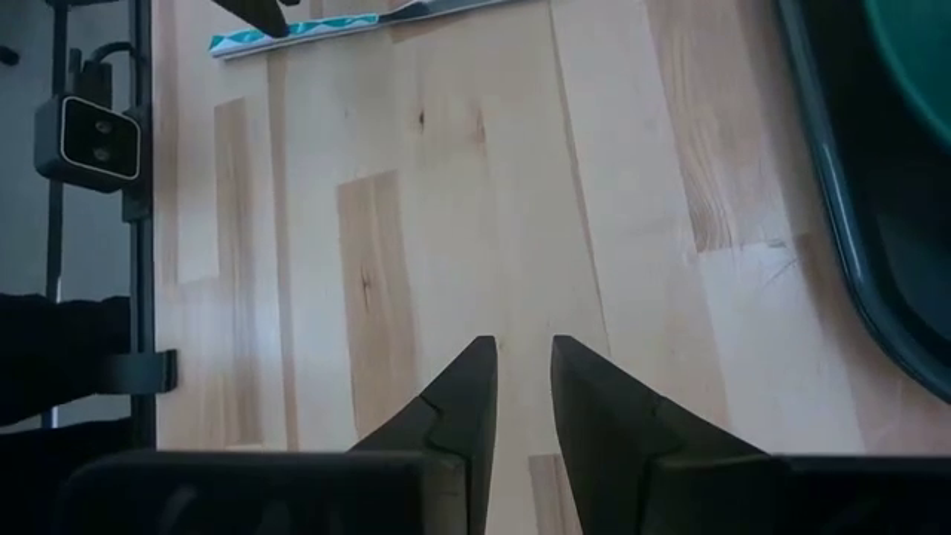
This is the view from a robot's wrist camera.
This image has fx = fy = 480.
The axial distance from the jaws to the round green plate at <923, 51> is 9.9 cm.
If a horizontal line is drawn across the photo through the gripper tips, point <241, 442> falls below it.
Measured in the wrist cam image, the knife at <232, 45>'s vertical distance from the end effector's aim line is 8.3 cm up.
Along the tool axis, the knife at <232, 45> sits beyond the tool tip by 23.5 cm.
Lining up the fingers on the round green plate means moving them 15.4 cm to the right and 7.0 cm up.
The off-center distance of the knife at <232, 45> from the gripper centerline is 16.4 cm to the left.
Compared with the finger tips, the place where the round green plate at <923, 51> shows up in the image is higher.
